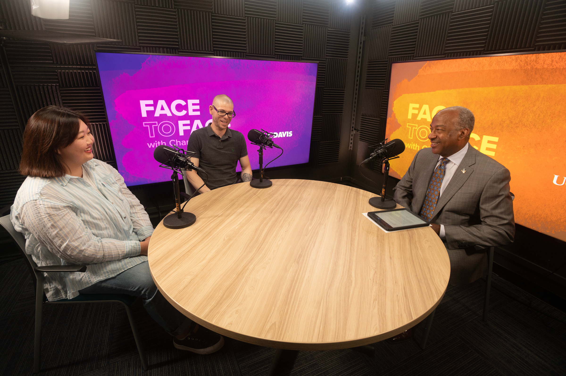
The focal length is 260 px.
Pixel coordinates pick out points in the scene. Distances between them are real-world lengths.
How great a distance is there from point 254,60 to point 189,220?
2.52m

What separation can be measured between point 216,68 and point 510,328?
3742 millimetres

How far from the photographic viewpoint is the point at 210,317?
924 millimetres

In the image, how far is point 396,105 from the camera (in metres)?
3.67

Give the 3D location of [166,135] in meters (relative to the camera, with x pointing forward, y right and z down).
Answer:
(3.12, -1.37, -0.62)

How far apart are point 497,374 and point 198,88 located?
12.0 ft

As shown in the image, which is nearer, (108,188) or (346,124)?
(108,188)

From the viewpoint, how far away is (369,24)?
4.04m

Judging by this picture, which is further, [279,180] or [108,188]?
[279,180]

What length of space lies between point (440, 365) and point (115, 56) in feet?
12.6

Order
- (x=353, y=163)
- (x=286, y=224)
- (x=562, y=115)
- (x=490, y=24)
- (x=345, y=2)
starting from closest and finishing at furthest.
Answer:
(x=286, y=224), (x=562, y=115), (x=490, y=24), (x=345, y=2), (x=353, y=163)

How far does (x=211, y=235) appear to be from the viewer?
4.76 feet

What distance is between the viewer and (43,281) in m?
1.45

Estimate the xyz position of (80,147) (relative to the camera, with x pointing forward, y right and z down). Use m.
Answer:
(1.55, -1.19, -0.24)

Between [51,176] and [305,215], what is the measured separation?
145 cm

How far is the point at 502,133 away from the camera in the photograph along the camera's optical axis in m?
2.53

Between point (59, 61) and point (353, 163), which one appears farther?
point (353, 163)

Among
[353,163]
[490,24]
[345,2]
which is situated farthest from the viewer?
[353,163]

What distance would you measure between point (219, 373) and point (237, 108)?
2795 mm

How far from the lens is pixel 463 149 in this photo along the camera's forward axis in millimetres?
1896

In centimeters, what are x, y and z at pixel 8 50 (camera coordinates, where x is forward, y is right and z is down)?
(245, -255, -127)

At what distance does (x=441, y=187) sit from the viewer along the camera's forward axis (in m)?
1.97

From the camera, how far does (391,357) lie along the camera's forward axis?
1.79 metres
